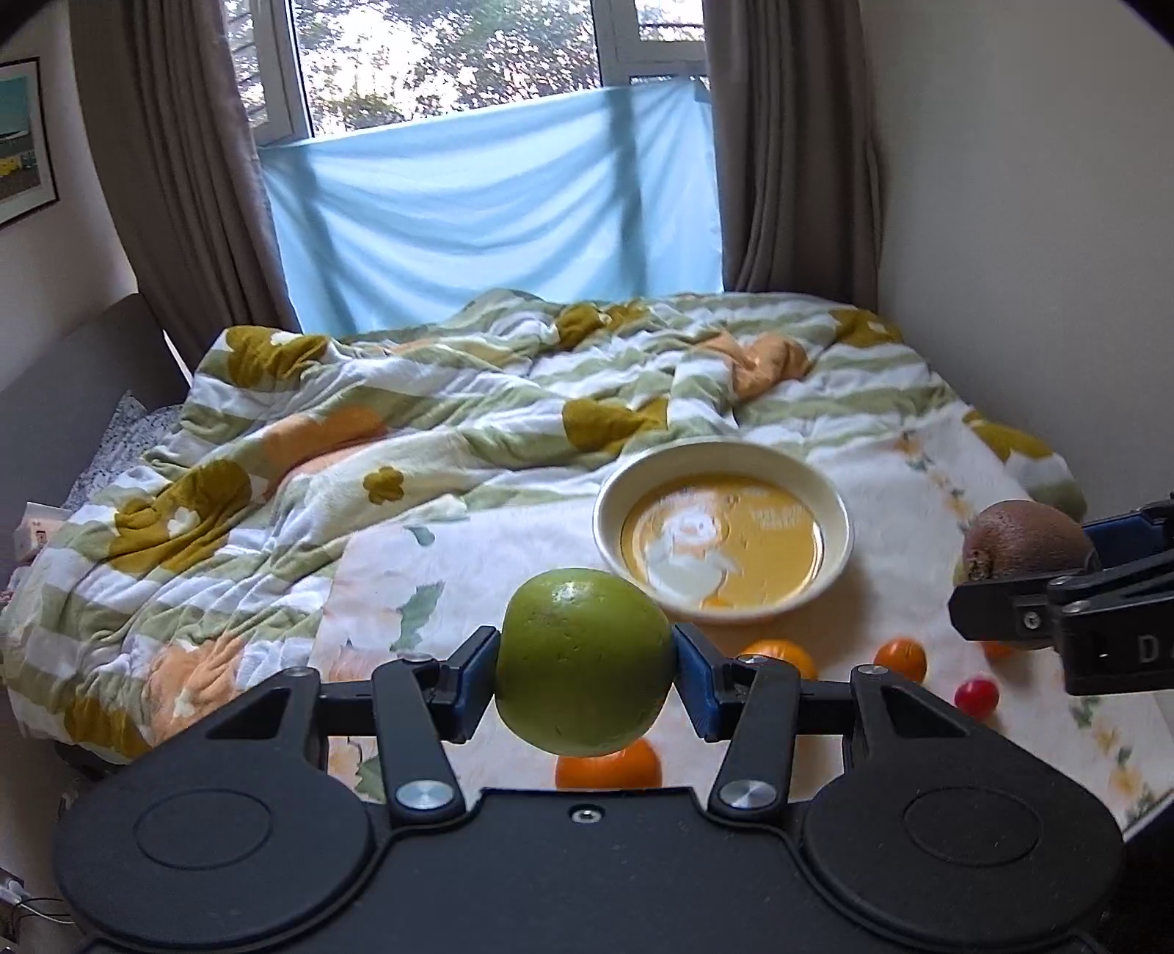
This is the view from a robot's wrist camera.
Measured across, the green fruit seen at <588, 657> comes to 0.041 m.
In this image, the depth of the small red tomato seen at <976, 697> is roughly 0.266 m.
